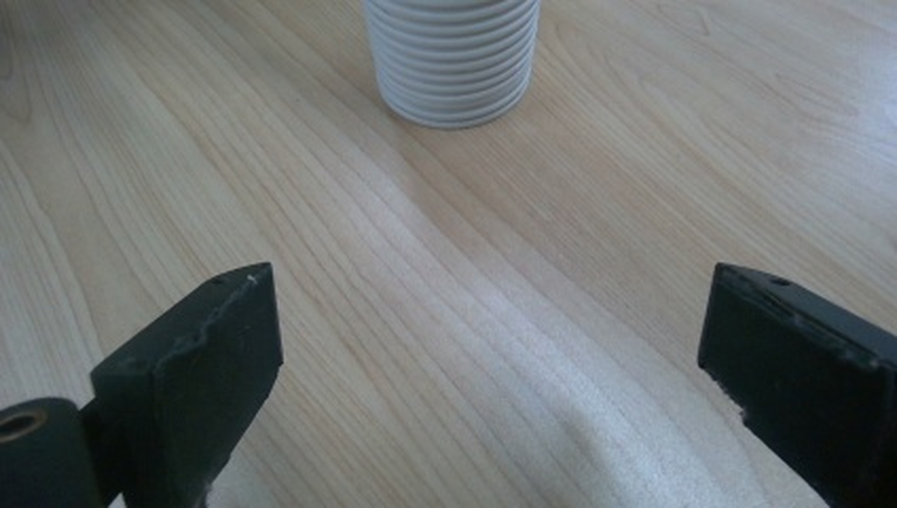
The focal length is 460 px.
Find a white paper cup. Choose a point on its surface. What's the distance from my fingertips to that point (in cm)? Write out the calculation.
Where the fingertips would meet: pixel (484, 280), depth: about 11.2 cm
White paper cup: pixel (453, 47), depth: about 16.8 cm
Forward = object depth - fingertip depth = 16.8 - 11.2 = 5.6 cm
Right of the fingertips: about -0.7 cm
Down from the fingertips: about -8.2 cm
Straight-line distance = sqrt(forward^2 + right^2 + down^2) = sqrt(5.6^2 + (-0.7)^2 + (-8.2)^2) = 10.0 cm
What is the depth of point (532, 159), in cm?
19.5
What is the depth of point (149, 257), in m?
0.182
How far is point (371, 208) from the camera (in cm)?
18.7
